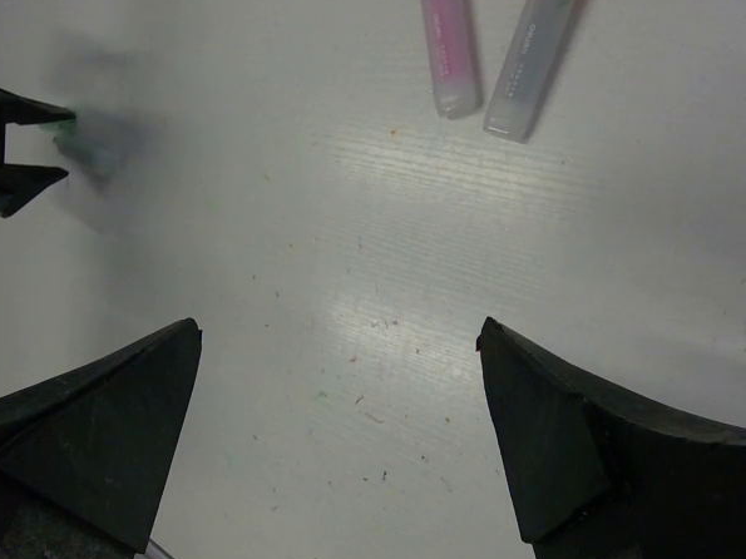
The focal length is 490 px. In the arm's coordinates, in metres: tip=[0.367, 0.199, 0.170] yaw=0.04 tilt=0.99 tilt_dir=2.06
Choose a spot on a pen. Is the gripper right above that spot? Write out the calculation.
Pen: at (515, 99)
Spot straight below the gripper: (497, 299)
Error right in the picture ≈ 0.012 m
Error up in the picture ≈ 0.108 m
Picture right, in the arm's axes = (cos(yaw), sin(yaw)) = (cos(0.04), sin(0.04)) = (0.999, 0.040)
Picture up, in the arm's axes = (-sin(yaw), cos(yaw)) = (-0.040, 0.999)
Move = error right × picture right + error up × picture up = 0.012 × (0.999, 0.040) + 0.108 × (-0.040, 0.999) = (0.008, 0.108) m
Goal = tip + move = (0.367, 0.199) + (0.008, 0.108) = (0.375, 0.307) m
Length of the move = √(0.008² + 0.108²) = 0.108 m
Lined up (within 0.02 m)? 0.108 ≥ 0.02, so no
